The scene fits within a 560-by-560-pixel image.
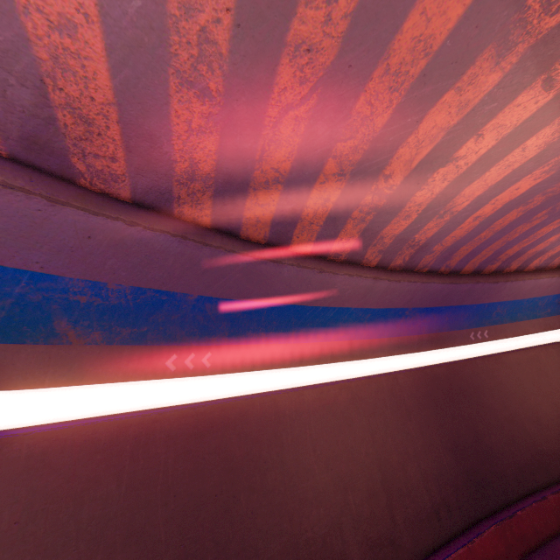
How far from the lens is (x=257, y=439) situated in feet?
28.8

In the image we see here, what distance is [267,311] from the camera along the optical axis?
938 cm

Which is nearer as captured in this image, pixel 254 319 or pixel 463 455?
pixel 254 319

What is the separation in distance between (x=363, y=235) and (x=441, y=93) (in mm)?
4567

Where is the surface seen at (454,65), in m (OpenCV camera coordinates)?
(3.03, -3.73, 4.86)

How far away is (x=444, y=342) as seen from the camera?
15.1 meters

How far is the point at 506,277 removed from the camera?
1492 centimetres

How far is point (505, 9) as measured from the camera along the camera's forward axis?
4180 millimetres

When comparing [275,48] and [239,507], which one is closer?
[275,48]

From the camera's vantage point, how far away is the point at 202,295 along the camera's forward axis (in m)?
7.75

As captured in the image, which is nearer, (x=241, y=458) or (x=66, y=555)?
(x=66, y=555)

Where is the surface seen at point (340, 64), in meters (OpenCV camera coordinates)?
(0.99, -3.53, 4.58)

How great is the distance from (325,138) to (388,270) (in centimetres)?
719

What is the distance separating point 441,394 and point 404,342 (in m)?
3.27

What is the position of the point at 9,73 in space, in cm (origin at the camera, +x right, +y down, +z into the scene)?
(-362, -276, 375)

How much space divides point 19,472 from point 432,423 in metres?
14.7

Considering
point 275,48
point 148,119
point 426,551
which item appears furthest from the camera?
point 426,551

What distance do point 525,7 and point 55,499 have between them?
38.4 ft

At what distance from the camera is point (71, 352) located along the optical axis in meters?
6.15

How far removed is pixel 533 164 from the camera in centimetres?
778

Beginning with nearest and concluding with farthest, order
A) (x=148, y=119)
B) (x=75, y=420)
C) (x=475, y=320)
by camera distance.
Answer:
(x=148, y=119) < (x=75, y=420) < (x=475, y=320)

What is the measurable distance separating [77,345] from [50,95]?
4801 mm

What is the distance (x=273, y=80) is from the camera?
15.1 ft
